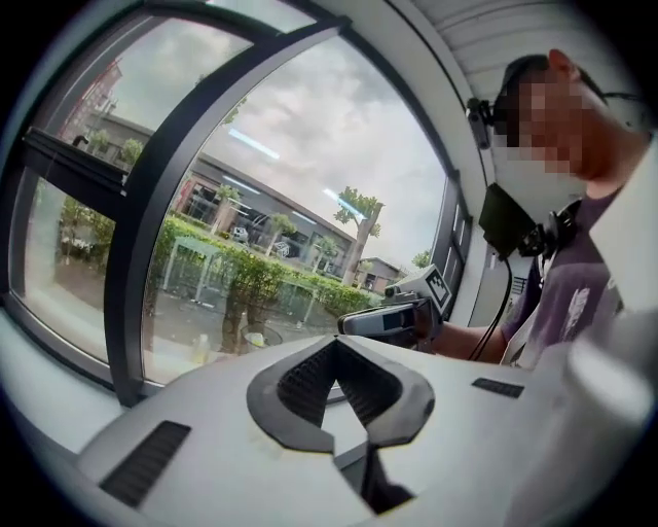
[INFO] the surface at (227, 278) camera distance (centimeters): 45
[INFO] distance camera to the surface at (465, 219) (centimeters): 138
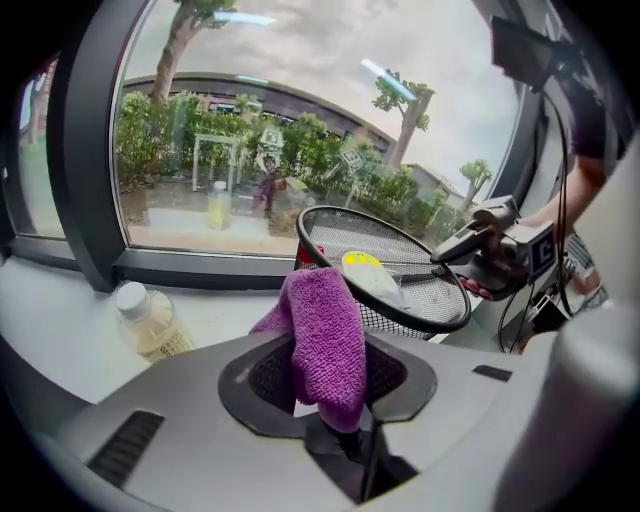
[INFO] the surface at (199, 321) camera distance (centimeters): 24
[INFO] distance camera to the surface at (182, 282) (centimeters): 26
